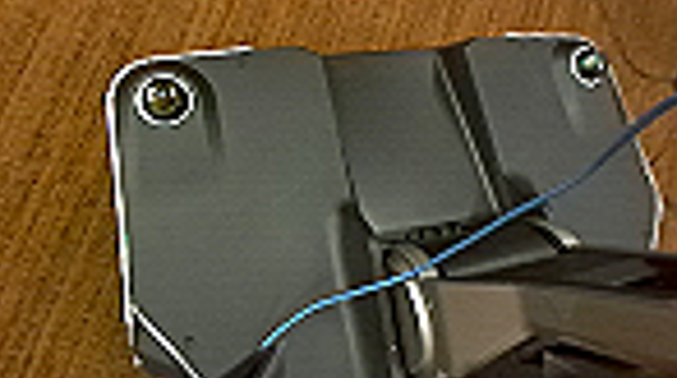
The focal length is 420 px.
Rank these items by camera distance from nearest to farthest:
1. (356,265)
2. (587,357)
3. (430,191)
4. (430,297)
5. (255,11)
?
(587,357) < (430,297) < (356,265) < (430,191) < (255,11)

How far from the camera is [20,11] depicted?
0.647 meters

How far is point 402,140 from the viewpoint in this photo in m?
0.511

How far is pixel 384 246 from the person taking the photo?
1.299 ft

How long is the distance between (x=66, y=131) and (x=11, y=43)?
157 mm

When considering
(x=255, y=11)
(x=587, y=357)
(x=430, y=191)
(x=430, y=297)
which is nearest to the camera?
(x=587, y=357)

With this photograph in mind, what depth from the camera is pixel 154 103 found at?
41.1 centimetres

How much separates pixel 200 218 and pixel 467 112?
1.147 ft

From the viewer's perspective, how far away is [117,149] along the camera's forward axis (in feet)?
1.311

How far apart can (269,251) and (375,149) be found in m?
0.178

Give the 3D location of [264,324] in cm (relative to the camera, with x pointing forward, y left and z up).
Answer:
(38.8, 6.8, -12.6)

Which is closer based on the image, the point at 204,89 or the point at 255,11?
the point at 204,89

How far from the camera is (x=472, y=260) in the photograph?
0.360 metres

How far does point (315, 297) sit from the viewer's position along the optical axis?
401 mm

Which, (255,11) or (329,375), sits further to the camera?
(255,11)

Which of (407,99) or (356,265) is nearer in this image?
(356,265)

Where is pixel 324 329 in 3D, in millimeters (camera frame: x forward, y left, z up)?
(379, 12, -127)

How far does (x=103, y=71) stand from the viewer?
0.667 meters

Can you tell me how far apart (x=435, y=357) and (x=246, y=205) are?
8.76 inches

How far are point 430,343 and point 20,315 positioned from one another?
0.598m

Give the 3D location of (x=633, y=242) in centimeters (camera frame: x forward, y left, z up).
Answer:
(53.8, -38.1, -6.9)

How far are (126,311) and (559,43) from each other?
2.016ft

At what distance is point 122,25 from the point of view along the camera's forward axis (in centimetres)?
68.2
